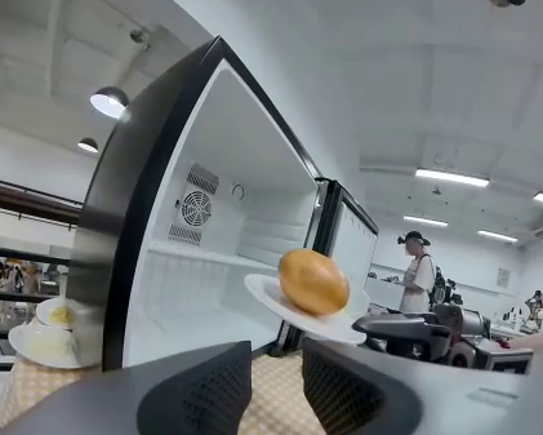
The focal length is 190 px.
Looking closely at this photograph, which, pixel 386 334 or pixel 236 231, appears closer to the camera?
pixel 386 334

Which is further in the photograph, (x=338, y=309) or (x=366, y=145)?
(x=366, y=145)

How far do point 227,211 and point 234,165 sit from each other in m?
0.13

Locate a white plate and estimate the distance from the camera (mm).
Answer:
(272, 298), 189 mm

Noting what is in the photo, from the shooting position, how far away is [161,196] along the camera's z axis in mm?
174

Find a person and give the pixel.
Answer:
[418,275]

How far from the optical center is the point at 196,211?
1.451ft

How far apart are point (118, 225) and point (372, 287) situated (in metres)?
2.03

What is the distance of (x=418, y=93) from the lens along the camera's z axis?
1.91 metres

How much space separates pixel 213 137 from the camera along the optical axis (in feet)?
1.19

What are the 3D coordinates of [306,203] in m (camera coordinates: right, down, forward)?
(0.091, -0.038, 0.508)

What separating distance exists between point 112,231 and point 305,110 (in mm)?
2232

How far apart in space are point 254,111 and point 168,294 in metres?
0.41

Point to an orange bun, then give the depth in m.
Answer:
(311,283), 0.193 m

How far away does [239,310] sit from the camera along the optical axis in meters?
0.51

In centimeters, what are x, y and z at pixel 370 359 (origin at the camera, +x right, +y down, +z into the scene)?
(4.5, 6.3, 6.7)

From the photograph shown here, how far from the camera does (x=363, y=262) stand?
661 mm

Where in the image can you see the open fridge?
[181,257]

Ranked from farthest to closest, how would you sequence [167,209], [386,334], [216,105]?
[167,209], [216,105], [386,334]

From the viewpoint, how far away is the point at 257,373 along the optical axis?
0.33 metres

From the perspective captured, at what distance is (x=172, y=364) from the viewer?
0.215 feet
